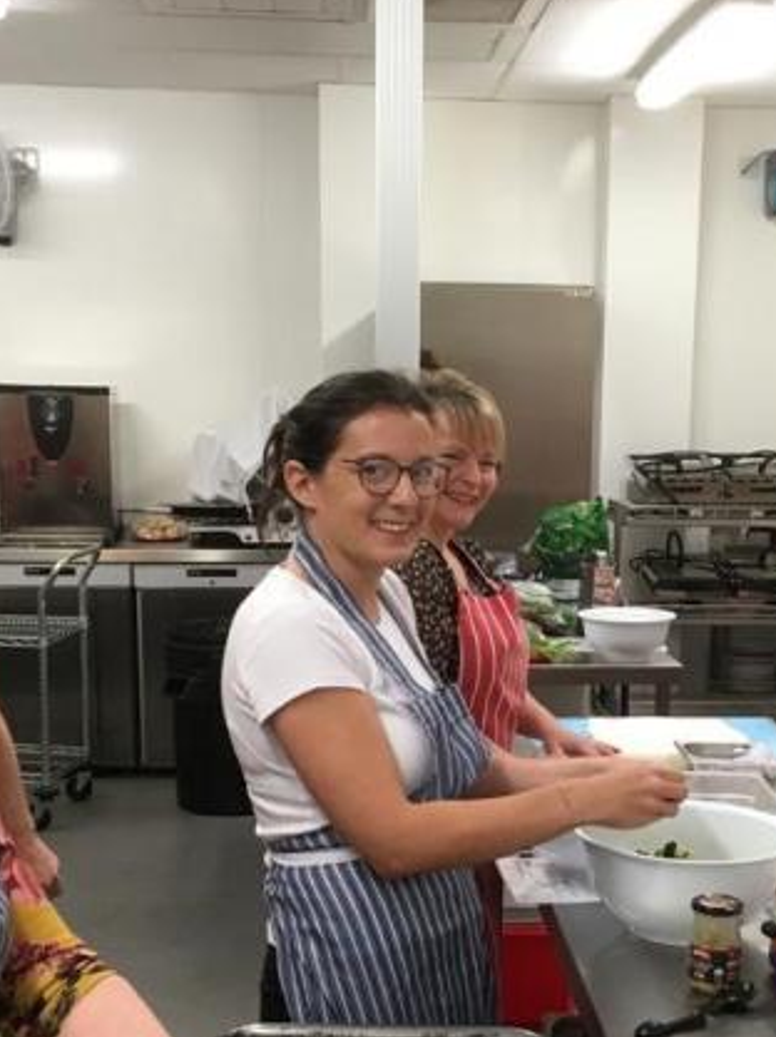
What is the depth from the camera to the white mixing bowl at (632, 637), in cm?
401.2
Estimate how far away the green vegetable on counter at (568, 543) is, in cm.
498.0
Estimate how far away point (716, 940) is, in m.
1.677
